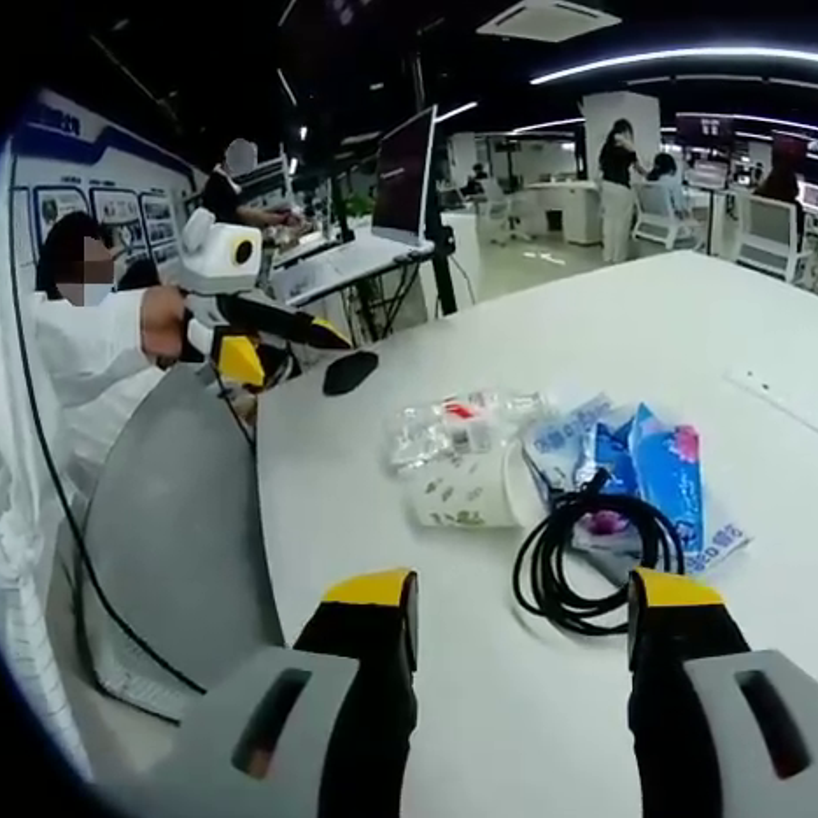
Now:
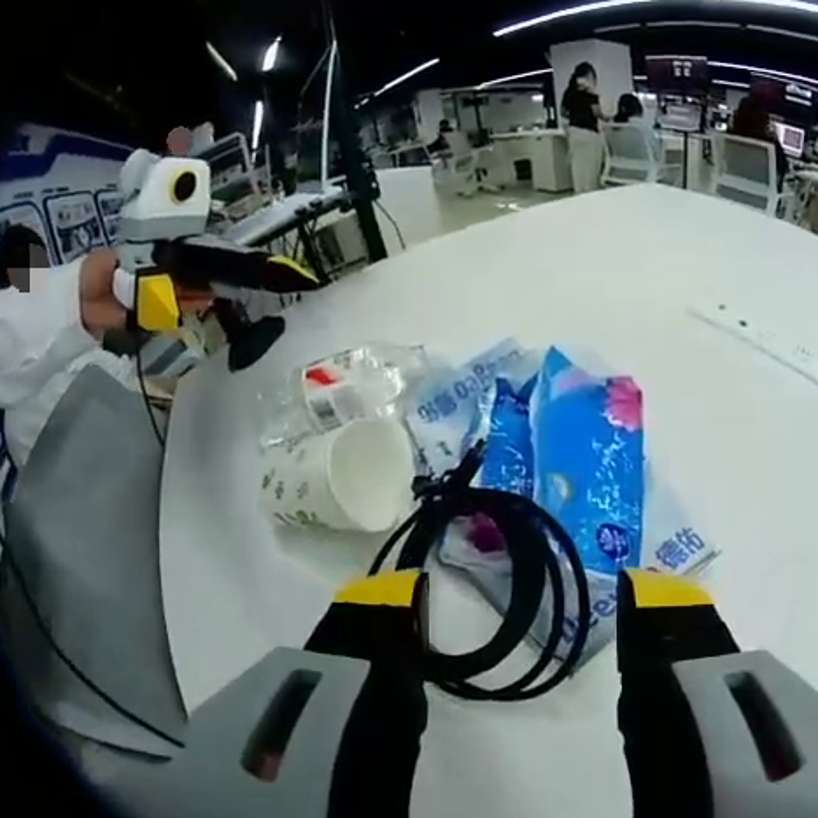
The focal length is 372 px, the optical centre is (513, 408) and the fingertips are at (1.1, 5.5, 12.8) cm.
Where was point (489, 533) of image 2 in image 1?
[609, 525]
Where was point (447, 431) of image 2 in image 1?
[559, 460]
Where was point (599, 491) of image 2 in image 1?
[676, 499]
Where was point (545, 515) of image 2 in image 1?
[654, 508]
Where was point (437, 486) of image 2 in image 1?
[573, 494]
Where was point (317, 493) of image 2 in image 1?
[488, 496]
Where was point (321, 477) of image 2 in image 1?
[496, 484]
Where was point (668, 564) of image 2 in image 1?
[720, 546]
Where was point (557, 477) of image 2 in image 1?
[652, 489]
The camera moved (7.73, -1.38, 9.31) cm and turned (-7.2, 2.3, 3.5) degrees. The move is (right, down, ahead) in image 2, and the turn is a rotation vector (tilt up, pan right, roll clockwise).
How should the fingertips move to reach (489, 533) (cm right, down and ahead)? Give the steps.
In image 1: (609, 525)
Lens distortion: too large to triangulate
Depth ≈ 18.3 cm
Right of the camera ≈ -1.2 cm
Down from the camera ≈ 6.4 cm
Offset = (right, down, depth) − fingertips = (-1.2, 6.4, 18.3) − (1.1, 5.5, 12.8) = (-2.3, 0.9, 5.5) cm
Would closing now pinch that exact spot? no
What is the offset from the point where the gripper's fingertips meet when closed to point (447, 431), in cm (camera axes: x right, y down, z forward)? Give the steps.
In image 1: (559, 460)
Lens distortion: small
Without the rotation = (559, 460) rotated by (7.2, -2.3, -3.5) degrees = (545, 410)
Disparity in x = 545 − 447 = 98 px
Pixels from centre = 545 − 513 = 32 px
Depth = (focal length × move right − pixels from centre × move ahead) / disparity = (372 × 7.73 − 32 × 9.31) / 98 = (2875.56 − 297.92) / 98 = 2577.64 / 98 = 26.3 cm
Right of the camera = (x − centre x) × depth / focal length = (447 − 513) × 26.3 / 372 = -4.7 cm
Down from the camera = (y − centre y) × depth / focal length = (431 − 408) × 26.3 / 372 = 1.6 cm
Offset = (right, down, depth) − fingertips = (-4.7, 1.6, 26.3) − (1.1, 5.5, 12.8) = (-5.8, -3.9, 13.5) cm
Would closing now pinch that exact spot? no
